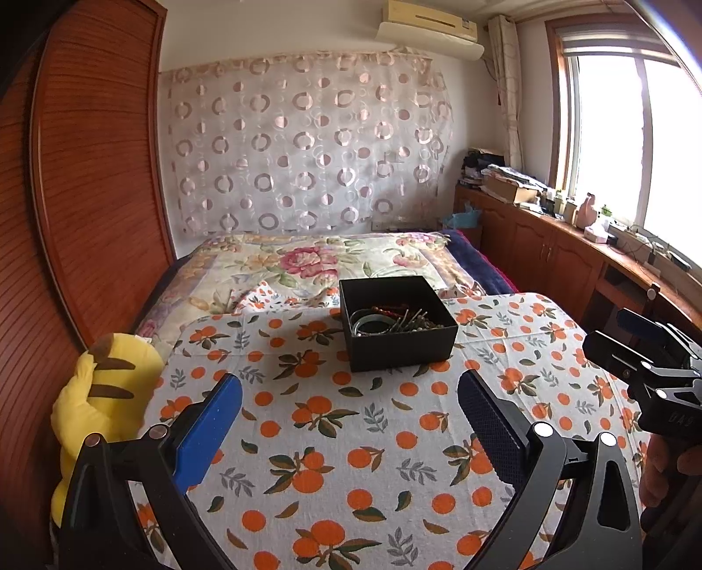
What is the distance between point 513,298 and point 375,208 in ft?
6.07

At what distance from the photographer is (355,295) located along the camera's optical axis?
39.6 centimetres

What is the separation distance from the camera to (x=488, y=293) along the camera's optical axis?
0.99 m

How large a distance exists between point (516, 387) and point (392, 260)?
970 mm

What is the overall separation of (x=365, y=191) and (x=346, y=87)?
881mm

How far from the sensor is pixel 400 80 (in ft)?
5.16

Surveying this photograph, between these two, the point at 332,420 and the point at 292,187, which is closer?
the point at 332,420

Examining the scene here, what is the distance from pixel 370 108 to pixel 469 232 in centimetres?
122.4

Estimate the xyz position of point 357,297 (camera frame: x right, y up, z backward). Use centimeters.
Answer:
(1.0, 0.2, -39.7)

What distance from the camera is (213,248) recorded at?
1.24m

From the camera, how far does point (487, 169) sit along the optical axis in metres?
1.72

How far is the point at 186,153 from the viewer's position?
1600 millimetres

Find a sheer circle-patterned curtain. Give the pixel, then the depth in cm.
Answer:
[306,145], 178.2 cm

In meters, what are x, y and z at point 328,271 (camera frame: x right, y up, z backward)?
(-0.093, 0.112, -1.116)

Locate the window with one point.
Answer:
[635, 145]

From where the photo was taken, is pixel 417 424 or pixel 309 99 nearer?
pixel 417 424

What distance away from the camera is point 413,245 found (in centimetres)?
136.0

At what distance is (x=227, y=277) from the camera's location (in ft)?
3.36

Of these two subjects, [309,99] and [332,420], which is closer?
[332,420]
